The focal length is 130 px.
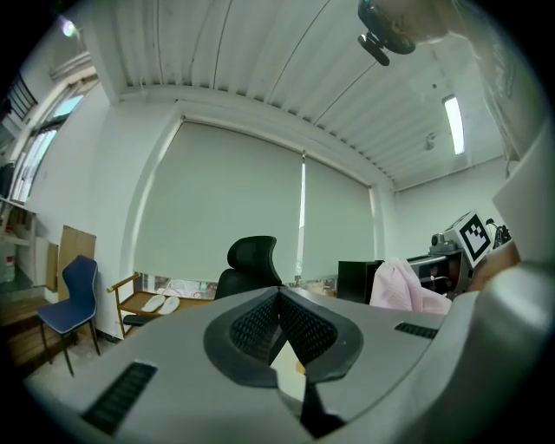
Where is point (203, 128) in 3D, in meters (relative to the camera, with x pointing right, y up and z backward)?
(-0.957, 1.211, -1.333)

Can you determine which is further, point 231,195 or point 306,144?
point 306,144

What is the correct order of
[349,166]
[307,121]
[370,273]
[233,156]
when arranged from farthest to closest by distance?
1. [349,166]
2. [307,121]
3. [233,156]
4. [370,273]

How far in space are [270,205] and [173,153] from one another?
1.309 m

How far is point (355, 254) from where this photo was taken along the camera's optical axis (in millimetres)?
2013

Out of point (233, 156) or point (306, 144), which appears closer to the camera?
point (233, 156)

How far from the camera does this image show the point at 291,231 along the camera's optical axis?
158.6 cm

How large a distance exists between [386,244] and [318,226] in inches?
66.09

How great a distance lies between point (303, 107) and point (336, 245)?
203.9 centimetres

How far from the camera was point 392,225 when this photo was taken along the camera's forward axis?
2416mm

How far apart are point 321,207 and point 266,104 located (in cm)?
165.6

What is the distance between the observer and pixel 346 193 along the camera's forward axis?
2152 millimetres

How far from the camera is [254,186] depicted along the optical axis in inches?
58.63

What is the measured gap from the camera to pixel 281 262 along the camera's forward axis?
1.468 metres

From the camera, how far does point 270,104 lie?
1429mm

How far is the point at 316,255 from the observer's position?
1672mm

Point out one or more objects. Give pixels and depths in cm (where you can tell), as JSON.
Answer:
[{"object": "pink clothing", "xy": [401, 286]}, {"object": "pale window blind", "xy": [217, 208]}, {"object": "black chair", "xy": [250, 263], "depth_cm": 49.1}]

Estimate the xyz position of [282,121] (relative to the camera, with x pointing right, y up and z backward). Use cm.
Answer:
(5.8, 138.4, -152.8)
